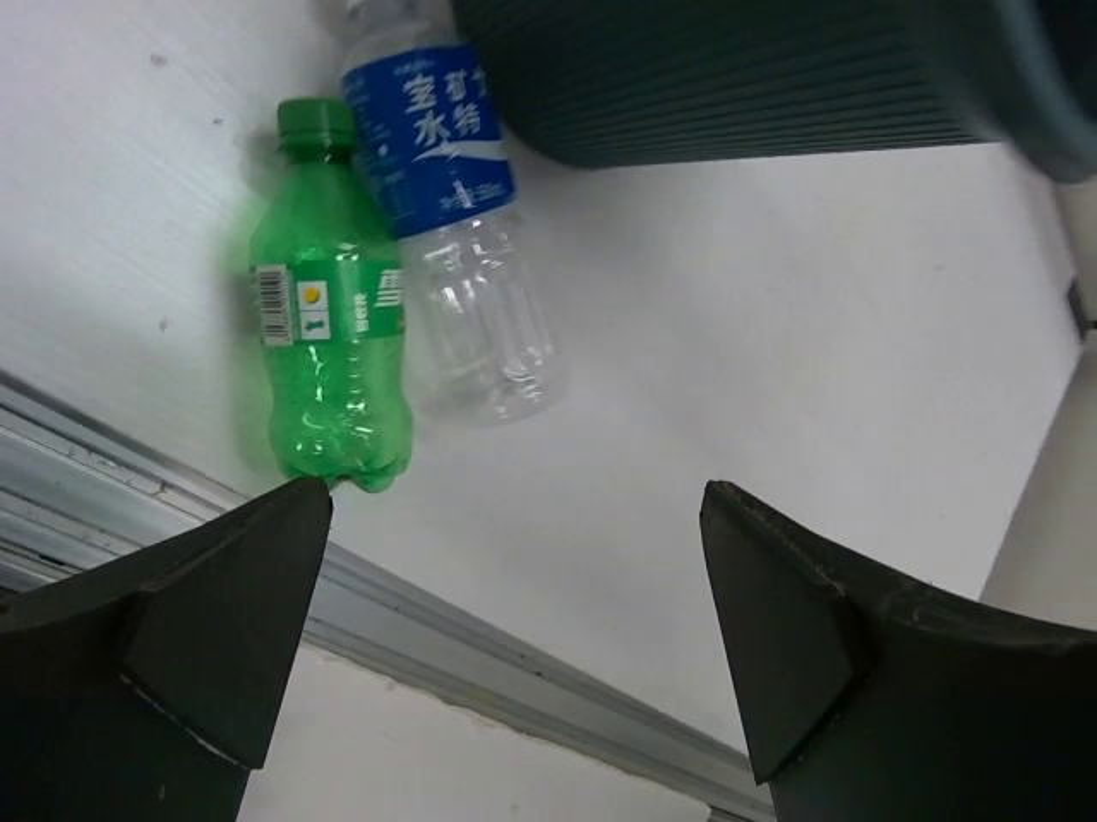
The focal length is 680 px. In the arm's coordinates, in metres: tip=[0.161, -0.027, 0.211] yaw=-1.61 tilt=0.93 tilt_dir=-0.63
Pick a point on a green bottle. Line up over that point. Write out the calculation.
Green bottle: at (326, 264)
Spot straight below the gripper: (296, 409)
Error right in the picture ~ 0.009 m
Error up in the picture ~ 0.057 m
Picture right, in the arm's axes = (cos(yaw), sin(yaw)) = (cos(-1.61), sin(-1.61)) = (-0.039, -0.999)
Picture up, in the arm's axes = (-sin(yaw), cos(yaw)) = (0.999, -0.039)
Move = error right * picture right + error up * picture up = 0.009 * (-0.039, -0.999) + 0.057 * (0.999, -0.039) = (0.057, -0.011) m
Goal = tip + move = (0.161, -0.027) + (0.057, -0.011) = (0.218, -0.038) m
Length of the move = sqrt(0.057**2 + (-0.011)**2) = 0.058 m
Already lined up (within 0.02 m)? 0.058 >= 0.02, so no
